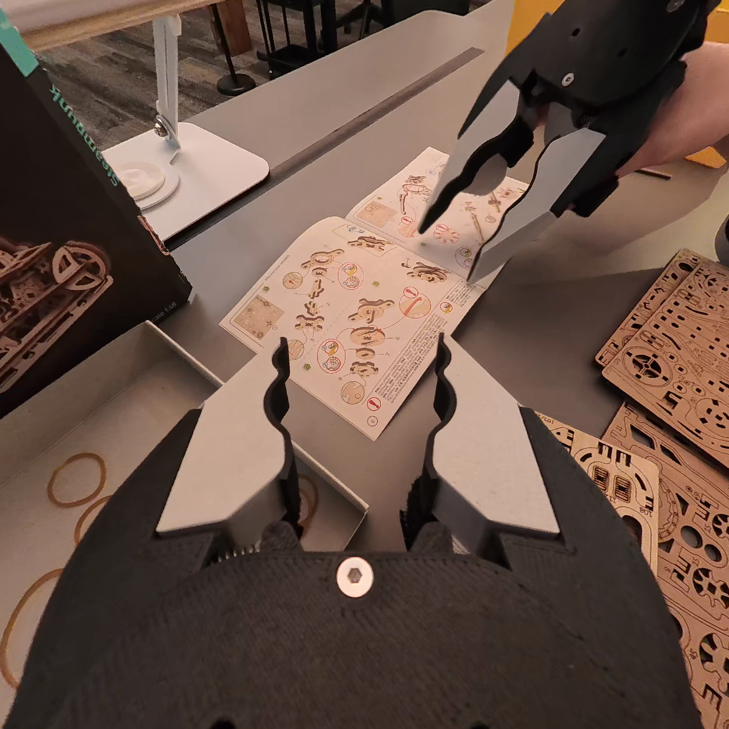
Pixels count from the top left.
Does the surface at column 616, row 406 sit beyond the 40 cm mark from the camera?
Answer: No.
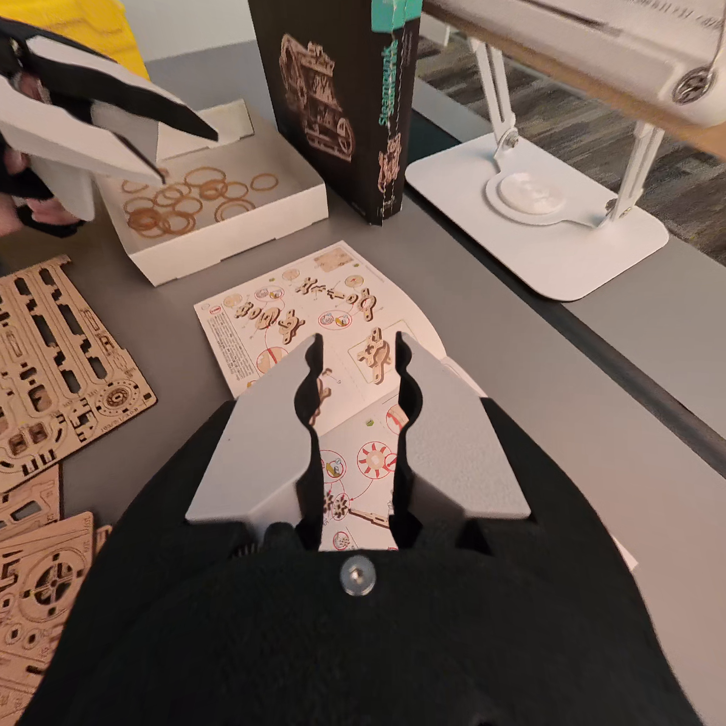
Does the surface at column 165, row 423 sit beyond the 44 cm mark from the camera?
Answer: No.
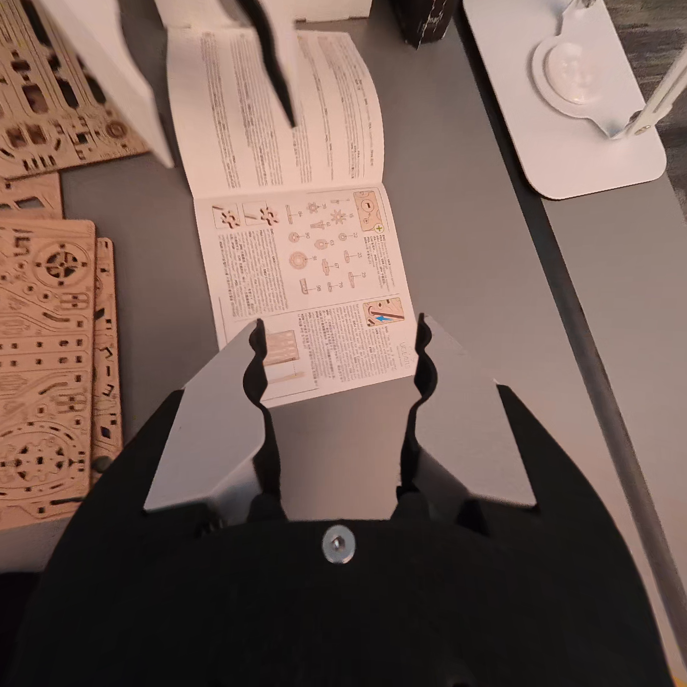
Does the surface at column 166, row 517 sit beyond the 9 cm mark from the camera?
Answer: No.
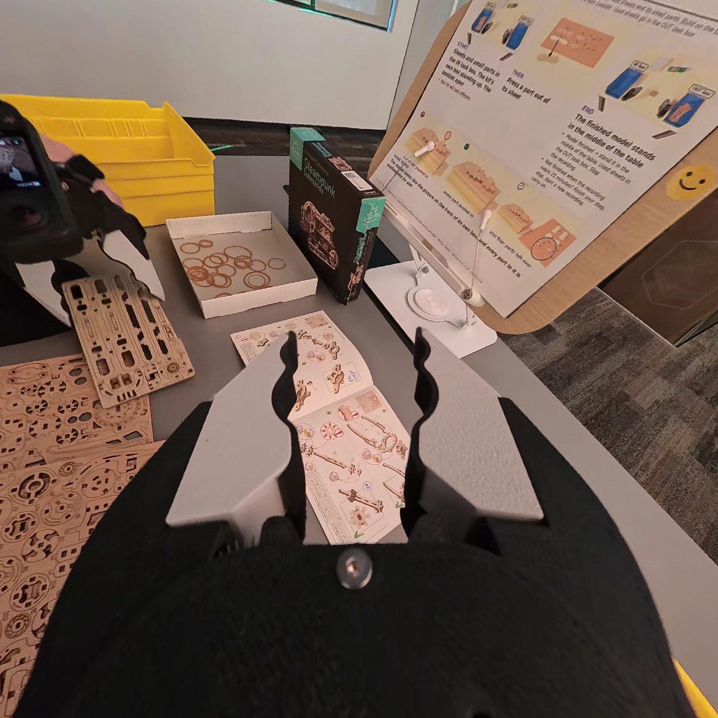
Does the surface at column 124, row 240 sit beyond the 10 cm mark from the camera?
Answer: Yes.
